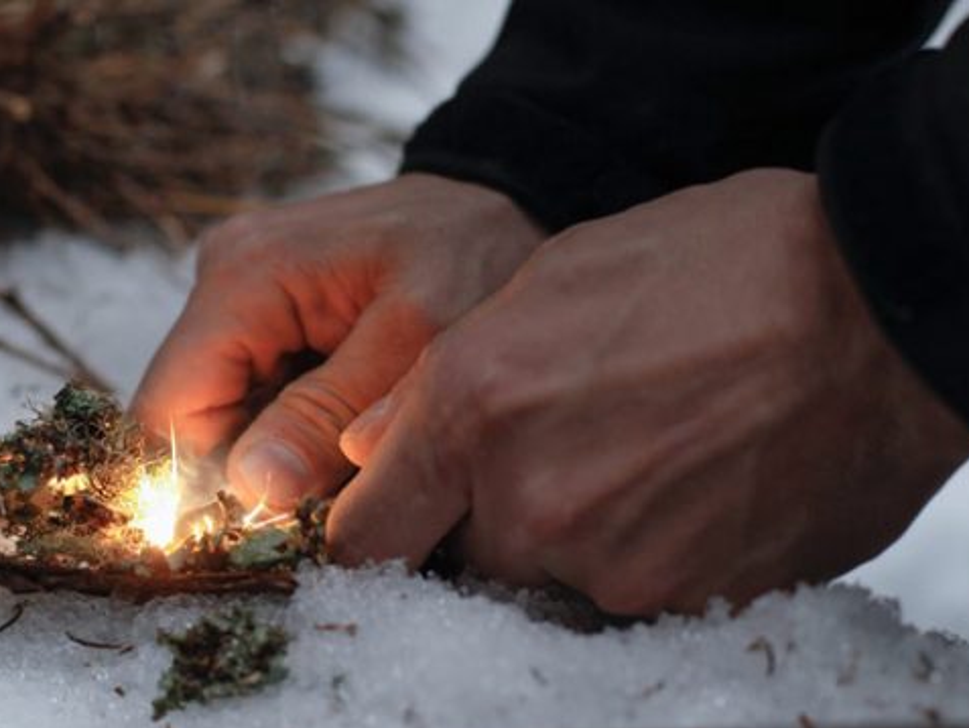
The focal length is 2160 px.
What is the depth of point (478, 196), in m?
0.557
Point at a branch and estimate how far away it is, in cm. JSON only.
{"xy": [53, 574], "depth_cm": 45.3}
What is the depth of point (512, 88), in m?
0.573
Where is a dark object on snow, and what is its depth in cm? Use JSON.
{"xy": [220, 659], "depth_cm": 43.6}
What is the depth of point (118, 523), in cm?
49.0
